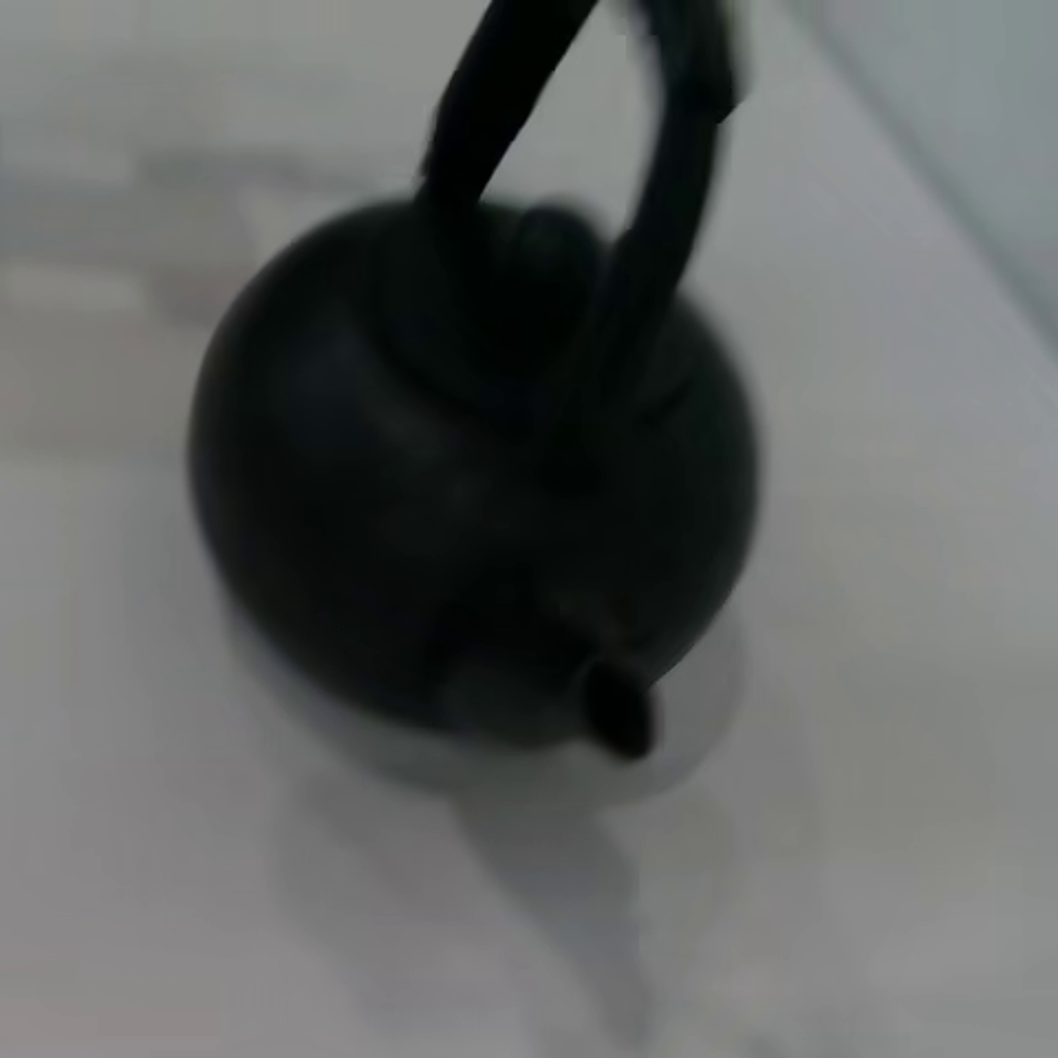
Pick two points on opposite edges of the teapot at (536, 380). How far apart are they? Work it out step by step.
Physical size ≈ 12.6 cm
Edges: (199, 380), (741, 380)
Size in the image = 741 − 199 = 542 px
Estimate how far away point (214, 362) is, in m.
0.31
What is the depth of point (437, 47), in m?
0.57
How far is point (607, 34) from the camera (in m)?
0.62
